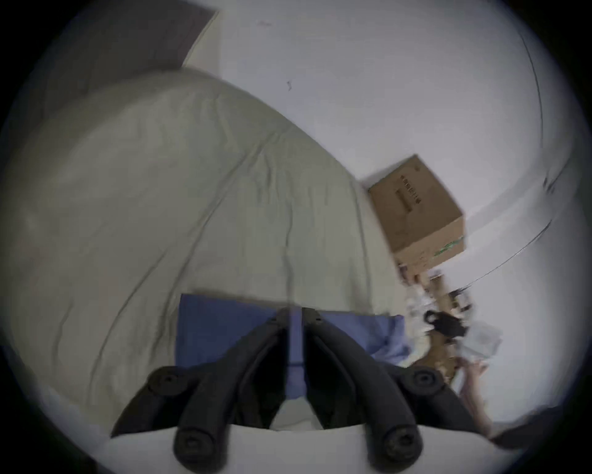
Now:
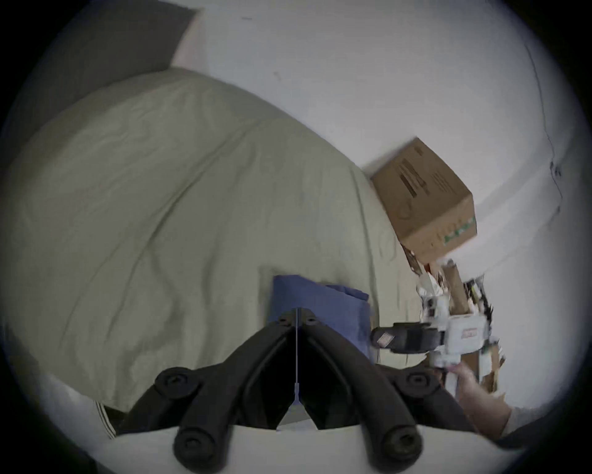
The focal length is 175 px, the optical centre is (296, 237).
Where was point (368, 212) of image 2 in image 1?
[366, 227]
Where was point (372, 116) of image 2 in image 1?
[375, 132]
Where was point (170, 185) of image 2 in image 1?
[198, 205]
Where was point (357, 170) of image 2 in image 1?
[356, 184]
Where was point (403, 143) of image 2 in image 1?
[401, 160]
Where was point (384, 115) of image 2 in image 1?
[386, 132]
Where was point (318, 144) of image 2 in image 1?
[322, 157]
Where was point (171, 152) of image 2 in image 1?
[194, 166]
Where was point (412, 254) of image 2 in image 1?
[403, 265]
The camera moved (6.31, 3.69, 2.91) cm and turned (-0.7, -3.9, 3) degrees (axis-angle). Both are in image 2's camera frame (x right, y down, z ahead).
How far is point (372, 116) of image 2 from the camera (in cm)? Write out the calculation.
Match in image 1: (375, 132)
Lens distortion: too large to triangulate
Depth by eye ≈ 85.7 cm
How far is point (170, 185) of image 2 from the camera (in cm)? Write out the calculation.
Match in image 1: (198, 205)
Lens distortion: too large to triangulate
Depth by eye ≈ 22.7 cm
